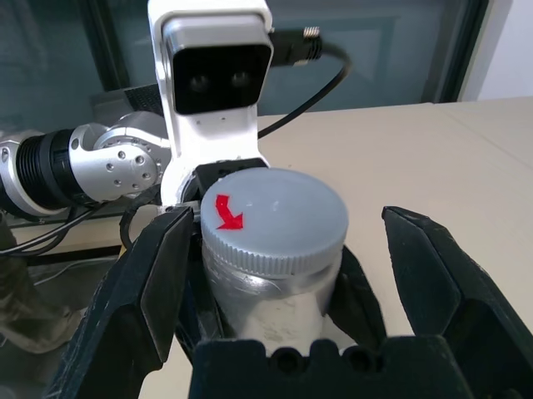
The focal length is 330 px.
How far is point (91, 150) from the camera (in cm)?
23.1
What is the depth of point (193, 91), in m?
0.152
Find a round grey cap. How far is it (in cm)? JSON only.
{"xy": [275, 224], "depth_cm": 11.0}
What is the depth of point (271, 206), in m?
0.118
